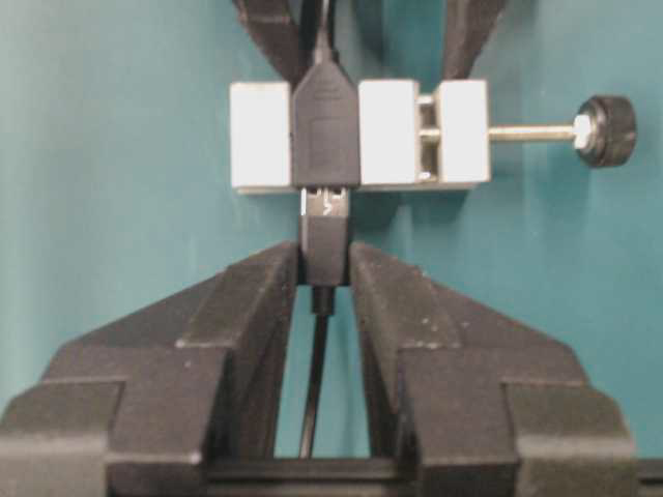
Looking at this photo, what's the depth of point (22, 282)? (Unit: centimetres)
13.4
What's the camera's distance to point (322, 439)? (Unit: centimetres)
13.6
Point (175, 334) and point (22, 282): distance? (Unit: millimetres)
67
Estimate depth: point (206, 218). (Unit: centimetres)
13.5
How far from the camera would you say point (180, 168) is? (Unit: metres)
0.136
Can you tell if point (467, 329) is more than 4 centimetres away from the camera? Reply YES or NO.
YES
